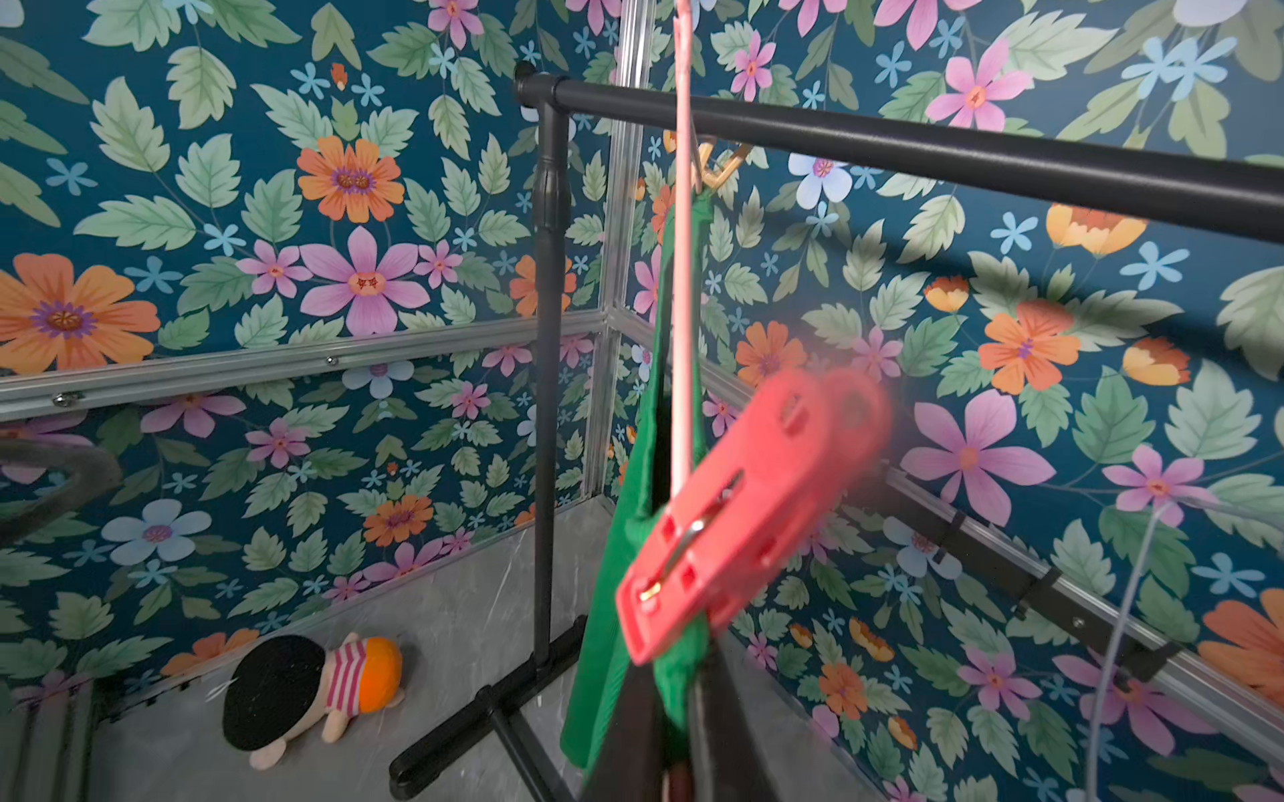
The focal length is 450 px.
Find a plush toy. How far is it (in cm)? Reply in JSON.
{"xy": [296, 683], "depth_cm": 54.1}
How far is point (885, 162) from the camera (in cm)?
20.2
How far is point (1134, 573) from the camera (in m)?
0.389
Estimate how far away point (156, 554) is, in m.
0.552
